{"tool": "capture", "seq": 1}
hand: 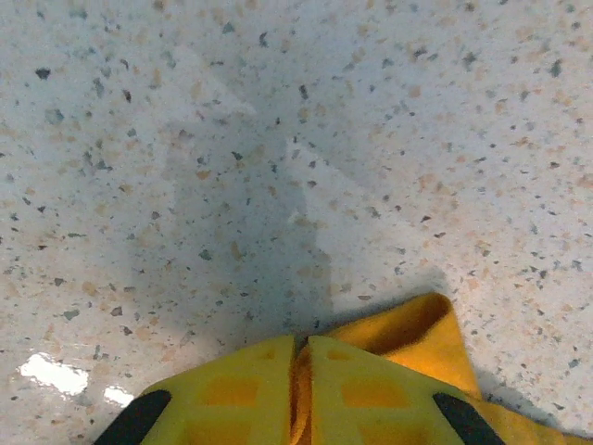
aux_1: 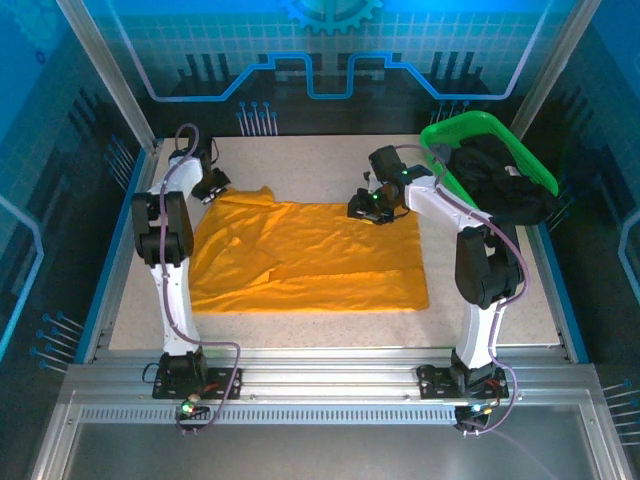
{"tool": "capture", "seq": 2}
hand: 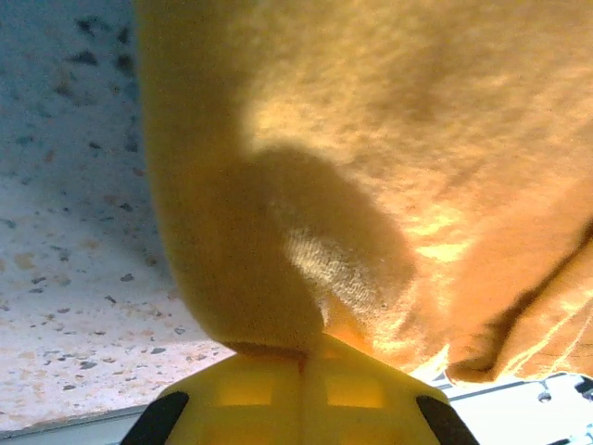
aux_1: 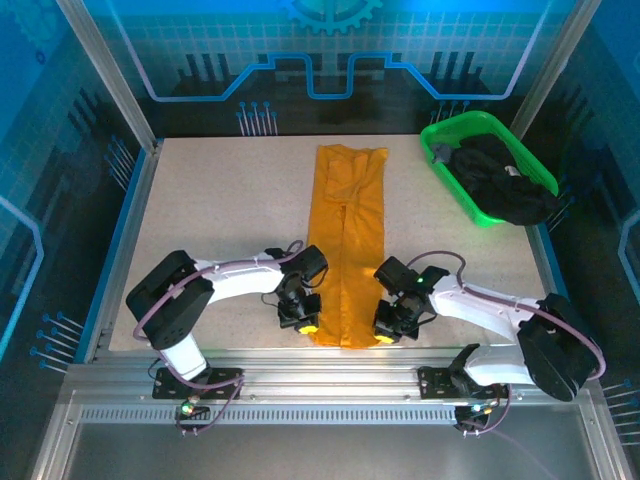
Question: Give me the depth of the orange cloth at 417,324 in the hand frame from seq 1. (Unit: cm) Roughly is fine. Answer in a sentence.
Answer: The range from the camera to the orange cloth at 417,324 in the hand frame from seq 1 is 10 centimeters.

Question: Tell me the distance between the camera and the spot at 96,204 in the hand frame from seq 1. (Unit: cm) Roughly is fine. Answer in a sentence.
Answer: From the lens, the spot at 96,204 in the hand frame from seq 1 is about 9 centimeters away.

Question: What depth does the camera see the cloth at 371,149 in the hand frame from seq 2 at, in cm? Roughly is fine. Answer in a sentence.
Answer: Looking through the camera, the cloth at 371,149 in the hand frame from seq 2 is about 6 centimeters away.

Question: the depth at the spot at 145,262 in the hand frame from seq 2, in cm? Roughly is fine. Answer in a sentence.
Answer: Looking through the camera, the spot at 145,262 in the hand frame from seq 2 is about 7 centimeters away.

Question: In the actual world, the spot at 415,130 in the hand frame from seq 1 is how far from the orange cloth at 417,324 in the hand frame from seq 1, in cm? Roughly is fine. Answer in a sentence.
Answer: The vector from the spot at 415,130 in the hand frame from seq 1 to the orange cloth at 417,324 in the hand frame from seq 1 has a length of 5 centimeters.

